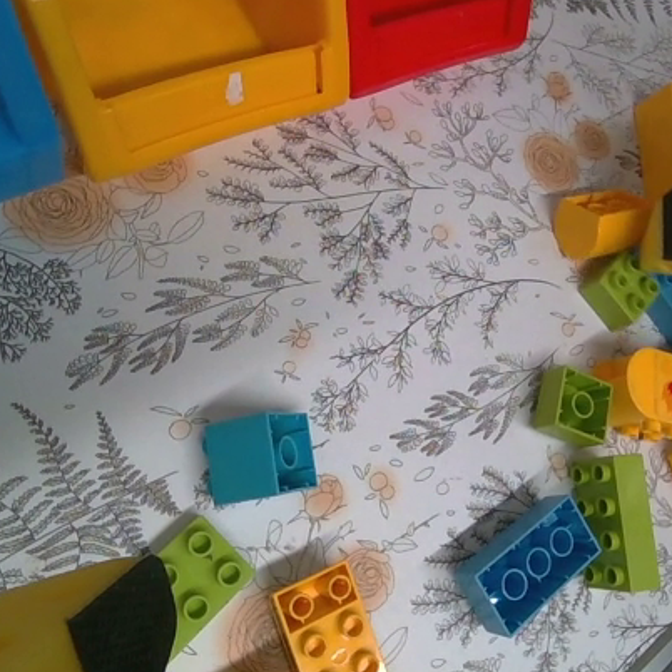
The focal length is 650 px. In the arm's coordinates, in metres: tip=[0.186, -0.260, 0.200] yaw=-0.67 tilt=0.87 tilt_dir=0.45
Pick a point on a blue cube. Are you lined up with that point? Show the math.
Blue cube: pixel (261, 455)
Spot straight below the gripper: (220, 567)
Gap right in the picture ≈ 0.009 m
Gap up in the picture ≈ 0.040 m
Picture right, in the arm's axes = (cos(yaw), sin(yaw)) = (cos(-0.67), sin(-0.67)) = (0.784, -0.621)
Picture up, in the arm's axes = (-sin(yaw), cos(yaw)) = (0.621, 0.784)
Move = gap right × picture right + gap up × picture up = 0.009 × (0.784, -0.621) + 0.040 × (0.621, 0.784) = (0.032, 0.026) m
Target = tip + move = (0.186, -0.260) + (0.032, 0.026) = (0.218, -0.234) m
Length of the move = √(0.032² + 0.026²) = 0.041 m
Lined up (within 0.02 m)? 0.041 ≥ 0.02, so no
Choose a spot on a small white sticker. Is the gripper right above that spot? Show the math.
Small white sticker: pixel (234, 91)
Spot straight below the gripper: (220, 567)
Gap right in the picture ≈ -0.015 m (measured parallel to the ground, though from here the point appears right of the landing spot)
Gap up in the picture ≈ 0.183 m
Picture right, in the arm's axes = (cos(yaw), sin(yaw)) = (cos(-0.67), sin(-0.67)) = (0.784, -0.621)
Picture up, in the arm's axes = (-sin(yaw), cos(yaw)) = (0.621, 0.784)
Move = gap right × picture right + gap up × picture up = -0.015 × (0.784, -0.621) + 0.183 × (0.621, 0.784) = (0.102, 0.153) m
Target = tip + move = (0.186, -0.260) + (0.102, 0.153) = (0.288, -0.107) m
Length of the move = √(0.102² + 0.153²) = 0.184 m
Lined up (within 0.02 m)? 0.184 ≥ 0.02, so no
